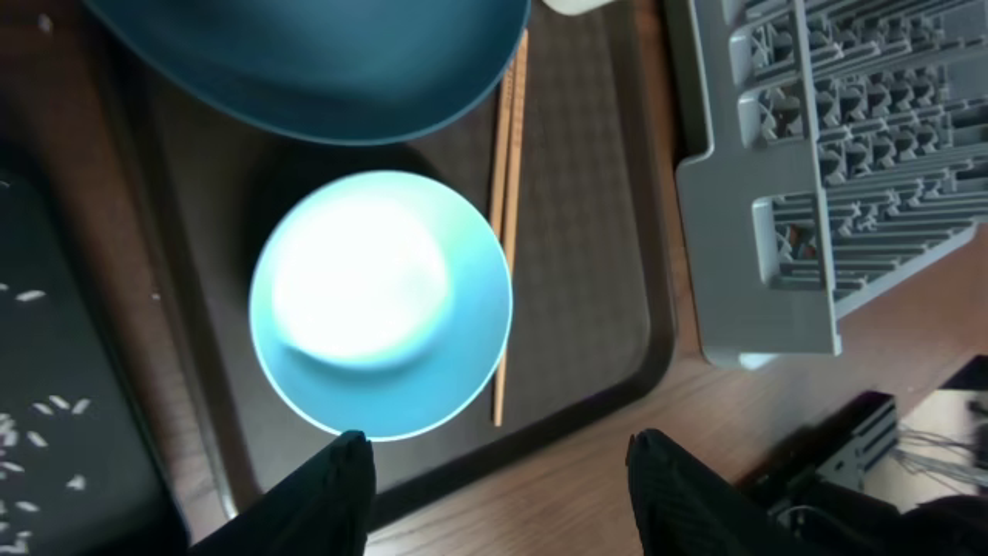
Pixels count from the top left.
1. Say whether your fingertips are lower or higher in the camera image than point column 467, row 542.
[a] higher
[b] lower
[a] higher
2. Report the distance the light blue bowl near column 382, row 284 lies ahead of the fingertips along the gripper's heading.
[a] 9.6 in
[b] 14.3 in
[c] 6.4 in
[c] 6.4 in
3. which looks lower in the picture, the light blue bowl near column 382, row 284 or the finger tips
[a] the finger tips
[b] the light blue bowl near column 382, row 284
[a] the finger tips
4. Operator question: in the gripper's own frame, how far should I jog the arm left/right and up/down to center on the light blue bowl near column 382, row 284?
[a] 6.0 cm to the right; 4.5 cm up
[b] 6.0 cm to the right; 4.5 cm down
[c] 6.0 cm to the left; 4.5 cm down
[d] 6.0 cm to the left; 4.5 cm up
[c] 6.0 cm to the left; 4.5 cm down
